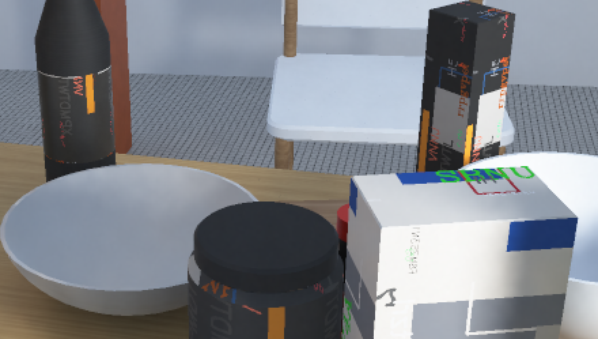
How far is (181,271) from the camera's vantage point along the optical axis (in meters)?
0.697

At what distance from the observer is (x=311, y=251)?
20.61 inches

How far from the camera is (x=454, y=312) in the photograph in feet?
1.532

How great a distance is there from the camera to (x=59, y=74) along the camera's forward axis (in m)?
0.741

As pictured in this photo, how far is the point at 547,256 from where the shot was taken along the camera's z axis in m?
0.463

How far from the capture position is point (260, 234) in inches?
21.16
